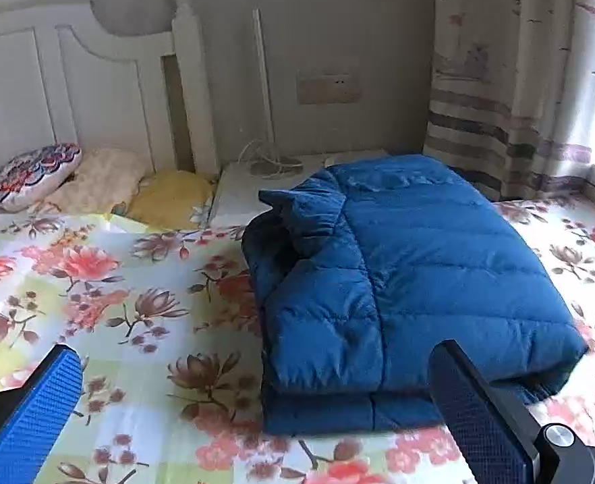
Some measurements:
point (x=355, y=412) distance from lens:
11.0 in
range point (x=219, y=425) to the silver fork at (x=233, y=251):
not in this picture
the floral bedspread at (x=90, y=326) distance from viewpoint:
16.1 in
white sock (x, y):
no white sock in view
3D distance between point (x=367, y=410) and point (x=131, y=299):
11.9 in
